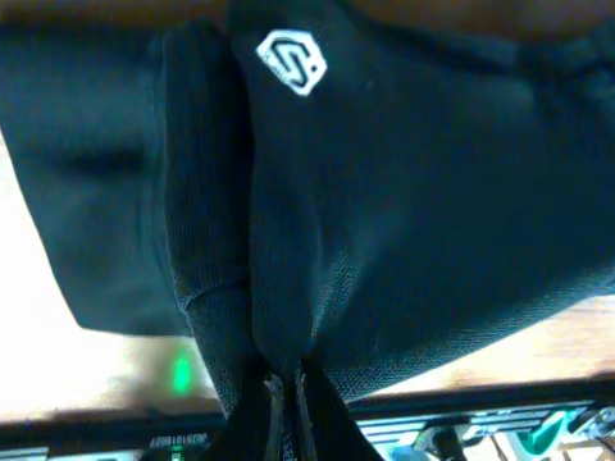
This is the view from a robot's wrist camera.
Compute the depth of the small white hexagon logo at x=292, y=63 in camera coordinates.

15.4 centimeters.

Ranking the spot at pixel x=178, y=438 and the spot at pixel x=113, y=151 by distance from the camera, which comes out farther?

The spot at pixel x=178, y=438.

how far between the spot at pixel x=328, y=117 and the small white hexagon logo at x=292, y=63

2.4 centimeters.

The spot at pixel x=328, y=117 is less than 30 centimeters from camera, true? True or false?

True.

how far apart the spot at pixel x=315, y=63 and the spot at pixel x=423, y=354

13.3 centimeters.

